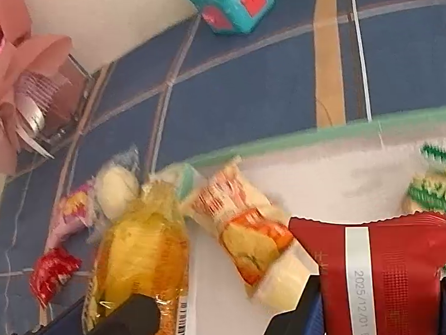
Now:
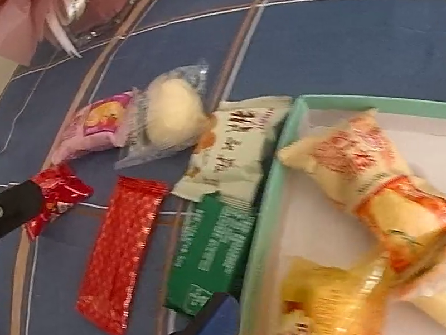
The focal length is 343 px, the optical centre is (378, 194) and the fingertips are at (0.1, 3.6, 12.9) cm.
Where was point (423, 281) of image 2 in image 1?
[259, 286]
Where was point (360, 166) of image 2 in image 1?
[214, 209]
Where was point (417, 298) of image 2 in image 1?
[260, 299]
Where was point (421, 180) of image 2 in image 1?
[273, 207]
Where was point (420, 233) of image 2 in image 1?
[258, 252]
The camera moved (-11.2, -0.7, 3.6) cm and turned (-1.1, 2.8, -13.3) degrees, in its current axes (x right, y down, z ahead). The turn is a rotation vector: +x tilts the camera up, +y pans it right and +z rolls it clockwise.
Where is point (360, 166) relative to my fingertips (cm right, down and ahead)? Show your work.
In image 1: (214, 209)
Lens distortion: too large to triangulate
Estimated depth ≈ 17.3 cm
Right of the camera = (x - centre x) · depth / focal length = (360 - 378) · 17.3 / 343 = -0.9 cm
Down from the camera = (y - centre y) · depth / focal length = (166 - 194) · 17.3 / 343 = -1.4 cm
Offset = (right, down, depth) - fingertips = (-0.9, -1.4, 17.3) - (0.1, 3.6, 12.9) = (-1.0, -5.0, 4.4) cm
Is that point where the fingertips would close? no
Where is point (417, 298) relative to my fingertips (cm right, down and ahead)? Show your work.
In image 1: (260, 299)
Lens distortion: too large to triangulate
Estimated depth ≈ 15.0 cm
Right of the camera ≈ 1.8 cm
Down from the camera ≈ 4.7 cm
Offset = (right, down, depth) - fingertips = (1.8, 4.7, 15.0) - (0.1, 3.6, 12.9) = (1.7, 1.1, 2.1) cm
Is that point where the fingertips would close? no
